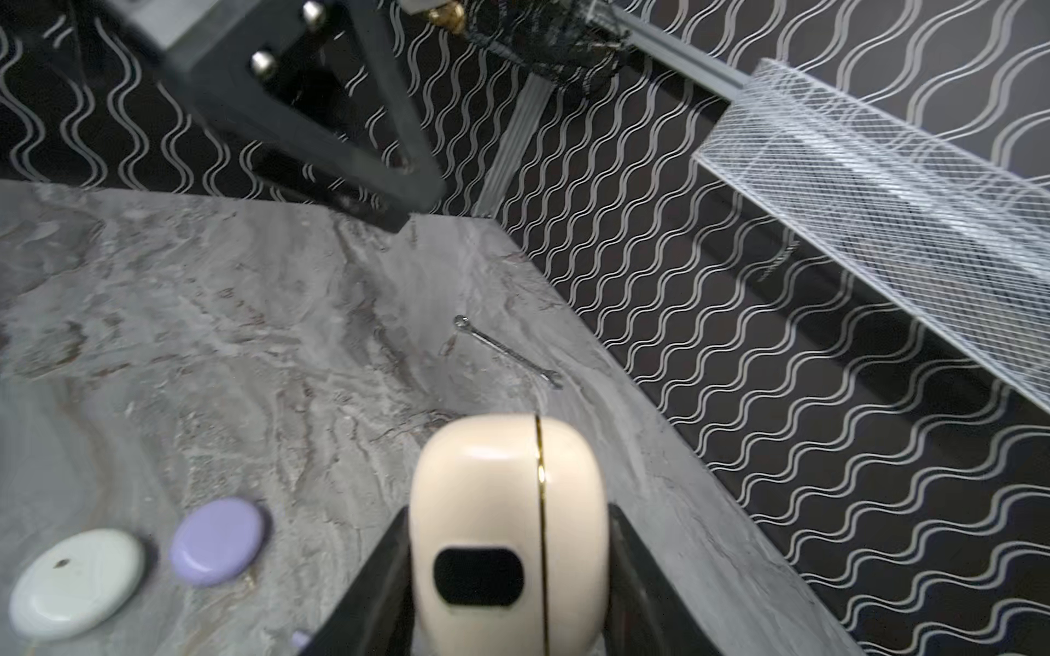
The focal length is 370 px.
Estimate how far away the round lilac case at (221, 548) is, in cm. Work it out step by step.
Real span ~ 4.9 cm
Endpoints: (200, 507), (235, 576)
Span in the image = sqrt((235 - 200)**2 + (576 - 507)**2) = 77 px
Depth = focal length * real span / span in the image = 370 * 4.9 / 77 = 23.5 cm
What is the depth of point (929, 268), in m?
0.314
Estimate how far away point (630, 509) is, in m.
0.432
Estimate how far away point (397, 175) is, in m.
0.136
